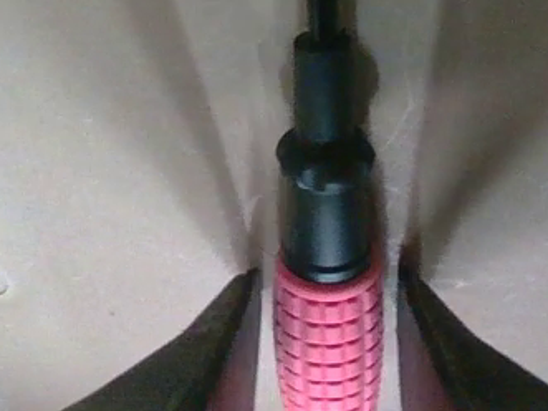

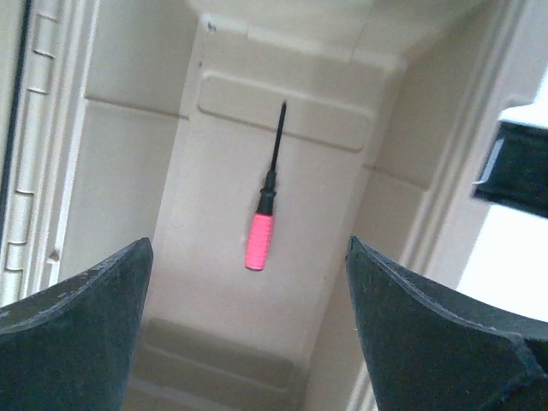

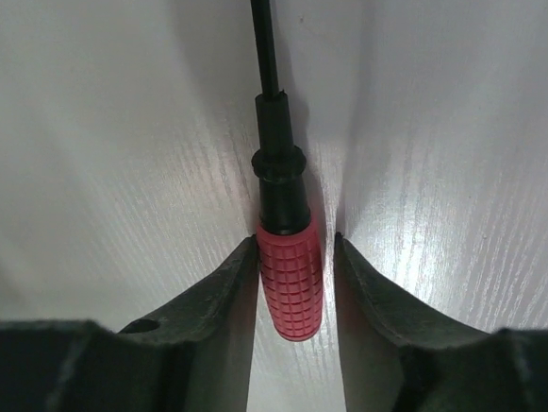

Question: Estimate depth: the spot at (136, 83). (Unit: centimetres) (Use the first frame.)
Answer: 12.6 cm

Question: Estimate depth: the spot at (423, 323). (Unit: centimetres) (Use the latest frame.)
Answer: 7.3 cm

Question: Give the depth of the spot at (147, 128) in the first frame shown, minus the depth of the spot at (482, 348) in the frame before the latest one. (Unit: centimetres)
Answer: 6.6 cm

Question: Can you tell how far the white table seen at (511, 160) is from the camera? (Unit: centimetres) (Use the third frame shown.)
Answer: 12.2 cm

